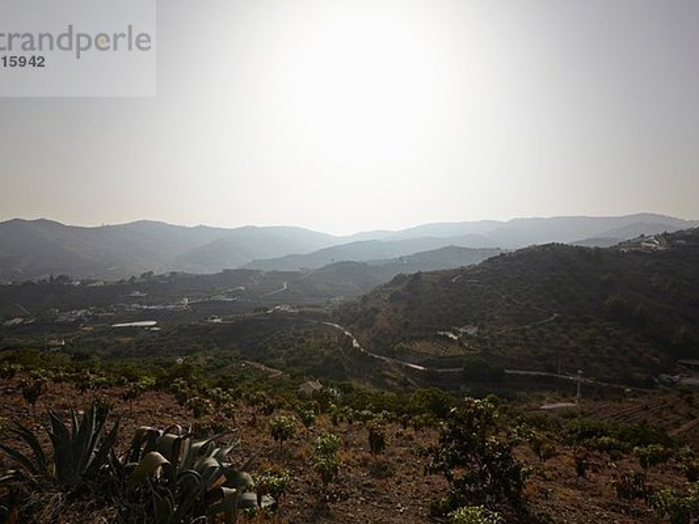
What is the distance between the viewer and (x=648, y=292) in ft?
211

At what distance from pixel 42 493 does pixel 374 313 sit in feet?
212

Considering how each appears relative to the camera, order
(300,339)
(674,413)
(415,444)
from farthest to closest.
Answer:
(300,339) > (674,413) > (415,444)

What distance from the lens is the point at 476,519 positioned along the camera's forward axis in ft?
17.2

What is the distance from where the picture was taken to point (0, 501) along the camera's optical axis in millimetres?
4433

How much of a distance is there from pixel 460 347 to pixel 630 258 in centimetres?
5226

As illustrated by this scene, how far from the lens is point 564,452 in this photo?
12.0 metres

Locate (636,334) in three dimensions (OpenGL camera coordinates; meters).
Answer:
(39.47, -10.10, -52.28)

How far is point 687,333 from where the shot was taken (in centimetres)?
5122

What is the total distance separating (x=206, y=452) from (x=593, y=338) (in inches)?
2208

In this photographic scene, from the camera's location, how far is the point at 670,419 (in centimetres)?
2683

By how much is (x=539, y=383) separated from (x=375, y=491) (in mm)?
41861

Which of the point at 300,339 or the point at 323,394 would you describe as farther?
the point at 300,339

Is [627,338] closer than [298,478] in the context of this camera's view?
No

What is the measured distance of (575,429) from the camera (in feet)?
51.6

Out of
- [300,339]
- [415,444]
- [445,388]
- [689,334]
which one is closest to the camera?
[415,444]

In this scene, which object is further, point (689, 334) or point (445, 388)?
point (689, 334)

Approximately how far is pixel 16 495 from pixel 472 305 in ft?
204

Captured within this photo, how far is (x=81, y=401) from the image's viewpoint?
10937 millimetres

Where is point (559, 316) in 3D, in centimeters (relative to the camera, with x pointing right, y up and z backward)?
(3060, -804, -5555)

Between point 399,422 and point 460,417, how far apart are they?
748cm

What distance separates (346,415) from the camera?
13.8 metres
